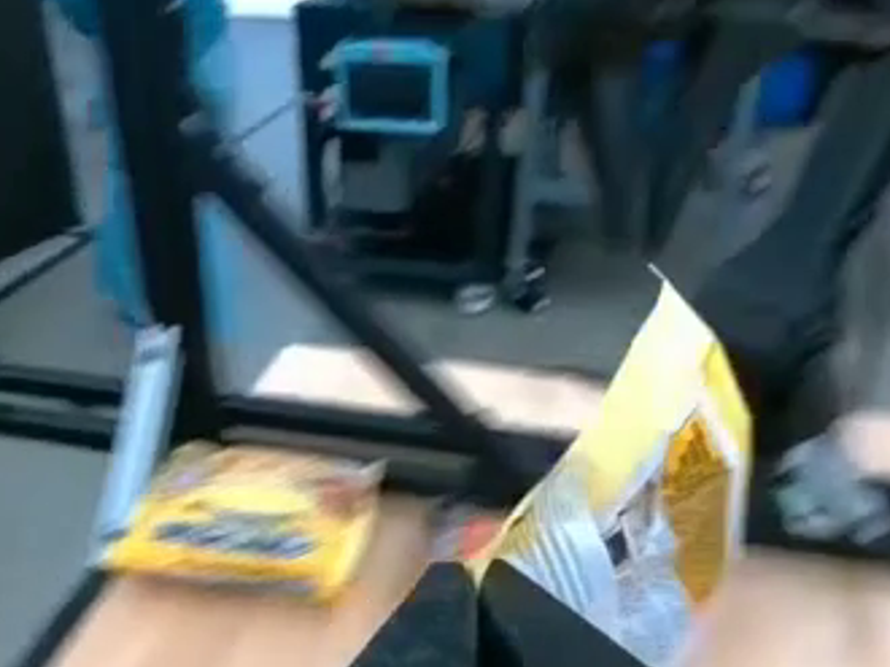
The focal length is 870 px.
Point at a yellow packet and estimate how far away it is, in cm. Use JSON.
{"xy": [254, 517], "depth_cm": 51.5}
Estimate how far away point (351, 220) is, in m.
2.815
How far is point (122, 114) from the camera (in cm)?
47.4
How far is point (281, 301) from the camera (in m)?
2.801
